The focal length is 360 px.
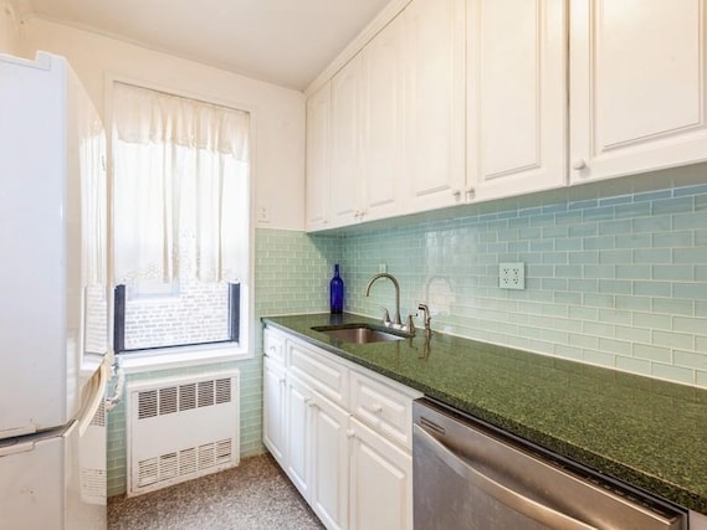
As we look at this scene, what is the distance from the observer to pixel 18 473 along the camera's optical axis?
2.80 ft

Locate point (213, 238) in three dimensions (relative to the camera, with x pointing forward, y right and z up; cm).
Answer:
(220, -86, 16)

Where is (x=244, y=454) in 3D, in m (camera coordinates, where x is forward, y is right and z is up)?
(2.31, -0.70, -1.22)

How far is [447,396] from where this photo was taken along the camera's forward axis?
0.99m

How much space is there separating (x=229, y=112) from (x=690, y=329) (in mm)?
2432

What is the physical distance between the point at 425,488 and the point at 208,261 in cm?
172

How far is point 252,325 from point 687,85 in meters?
2.23

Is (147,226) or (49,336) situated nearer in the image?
(49,336)

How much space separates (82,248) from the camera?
999mm

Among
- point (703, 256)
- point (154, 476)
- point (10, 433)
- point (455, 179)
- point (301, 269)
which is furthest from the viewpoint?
point (301, 269)

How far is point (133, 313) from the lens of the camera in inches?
84.5

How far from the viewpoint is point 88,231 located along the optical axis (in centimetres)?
108

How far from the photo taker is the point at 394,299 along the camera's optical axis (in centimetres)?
221

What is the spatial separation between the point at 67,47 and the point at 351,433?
2367 millimetres

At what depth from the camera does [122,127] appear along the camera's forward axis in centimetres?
197

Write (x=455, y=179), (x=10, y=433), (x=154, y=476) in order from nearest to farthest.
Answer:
1. (x=10, y=433)
2. (x=455, y=179)
3. (x=154, y=476)

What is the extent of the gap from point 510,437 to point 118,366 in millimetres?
1752

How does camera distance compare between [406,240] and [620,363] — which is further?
[406,240]

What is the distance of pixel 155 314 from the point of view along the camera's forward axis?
2.21 m

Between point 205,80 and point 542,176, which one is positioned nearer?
point 542,176

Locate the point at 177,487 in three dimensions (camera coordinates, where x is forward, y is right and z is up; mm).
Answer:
(2029, -999, -1257)

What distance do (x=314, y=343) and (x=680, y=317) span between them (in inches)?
51.4

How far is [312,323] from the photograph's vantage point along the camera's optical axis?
216cm
